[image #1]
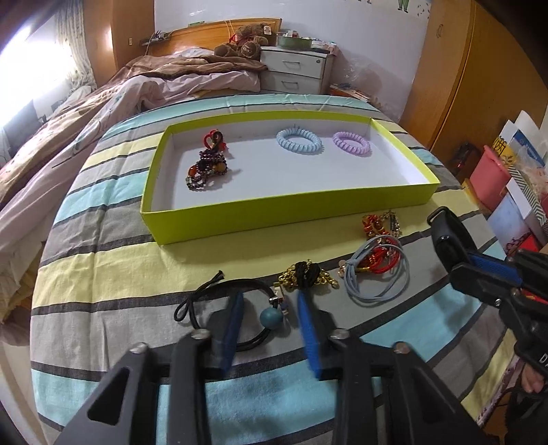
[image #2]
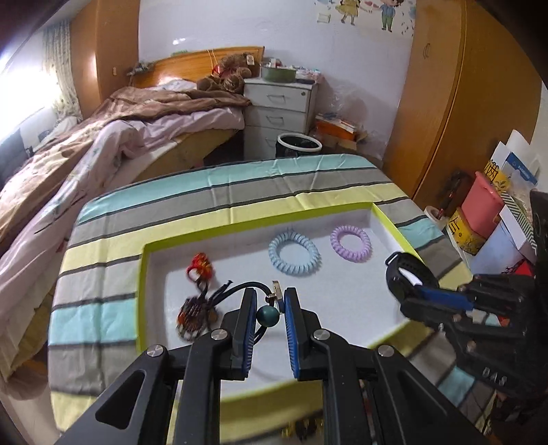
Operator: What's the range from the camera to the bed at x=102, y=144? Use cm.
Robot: 42.6 centimeters
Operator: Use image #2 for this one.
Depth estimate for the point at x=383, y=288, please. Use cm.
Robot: 20.3 centimeters
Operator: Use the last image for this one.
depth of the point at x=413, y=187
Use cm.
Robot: 80.8 centimeters
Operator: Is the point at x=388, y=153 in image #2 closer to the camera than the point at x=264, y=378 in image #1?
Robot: nope
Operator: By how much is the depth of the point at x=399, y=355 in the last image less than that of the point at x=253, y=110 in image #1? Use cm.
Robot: 23.6 centimeters
